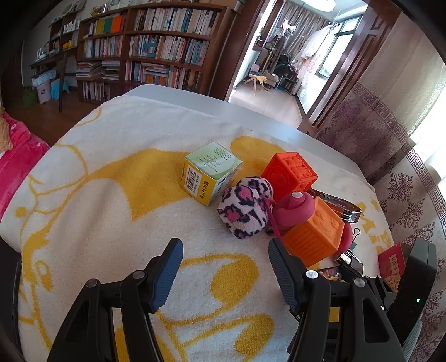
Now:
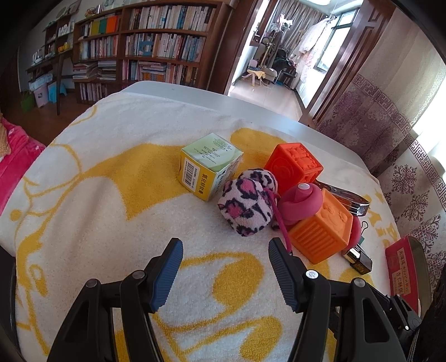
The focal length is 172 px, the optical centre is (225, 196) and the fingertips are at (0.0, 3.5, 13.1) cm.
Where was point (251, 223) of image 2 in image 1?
[247, 227]
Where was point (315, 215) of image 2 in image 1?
[307, 222]
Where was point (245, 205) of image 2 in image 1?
[242, 211]
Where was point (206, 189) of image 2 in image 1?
[207, 195]
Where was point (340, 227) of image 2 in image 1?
[331, 233]
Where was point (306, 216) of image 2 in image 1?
[298, 222]
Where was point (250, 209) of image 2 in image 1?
[247, 214]
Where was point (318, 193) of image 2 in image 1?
[310, 201]
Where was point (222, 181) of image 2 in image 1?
[222, 187]
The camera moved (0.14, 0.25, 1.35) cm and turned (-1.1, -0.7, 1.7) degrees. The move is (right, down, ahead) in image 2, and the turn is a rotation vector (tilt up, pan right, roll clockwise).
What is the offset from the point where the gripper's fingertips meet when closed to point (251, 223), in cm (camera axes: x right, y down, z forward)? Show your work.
Match in image 1: (247, 227)
Lens distortion: small
Corrected for the turn = (247, 227) rotated by (1.1, 0.7, -1.7) degrees = (250, 223)
Disparity in x = 250 - 251 = -1 px, too small to triangulate
Estimated depth: about 14.0 cm
Right of the camera = (x - centre x) * depth / focal length = (251 - 225) * 14.0 / 172 = 2.1 cm
Down from the camera = (y - centre y) * depth / focal length = (223 - 196) * 14.0 / 172 = 2.2 cm
Offset = (right, down, depth) - fingertips = (2.1, 2.2, 14.0) - (0.0, 3.5, 13.1) = (2.1, -1.3, 0.9) cm
Between the fingers? maybe
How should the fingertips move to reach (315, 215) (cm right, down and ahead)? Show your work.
Match in image 1: (307, 222)
Lens distortion: too large to triangulate
Estimated depth: about 14.3 cm
Right of the camera: about 8.3 cm
Down from the camera: about 1.8 cm
Offset = (right, down, depth) - fingertips = (8.3, 1.8, 14.3) - (0.0, 3.5, 13.1) = (8.3, -1.7, 1.2) cm
Between the fingers? no
